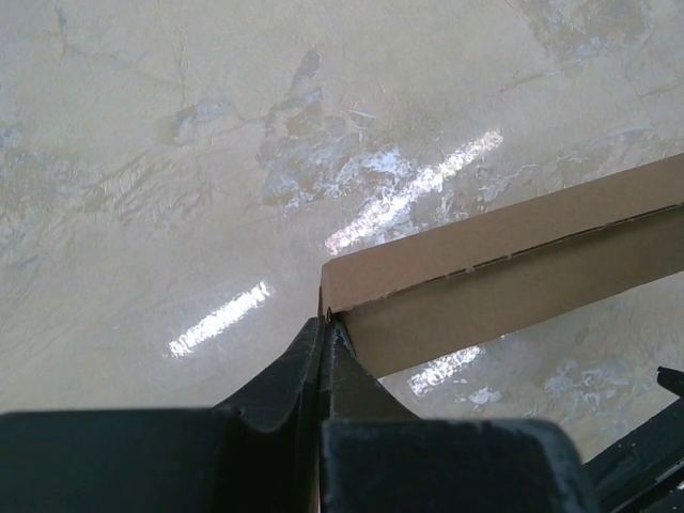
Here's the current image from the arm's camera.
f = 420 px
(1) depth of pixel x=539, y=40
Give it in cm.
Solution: Depth: 29.1 cm.
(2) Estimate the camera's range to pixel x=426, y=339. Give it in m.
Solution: Around 0.152 m.
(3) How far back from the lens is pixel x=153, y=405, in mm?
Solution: Close to 283 mm.
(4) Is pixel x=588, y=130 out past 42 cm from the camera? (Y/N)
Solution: N
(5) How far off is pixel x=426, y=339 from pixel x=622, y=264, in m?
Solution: Estimated: 0.077 m.
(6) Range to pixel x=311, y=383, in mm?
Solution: 89 mm.
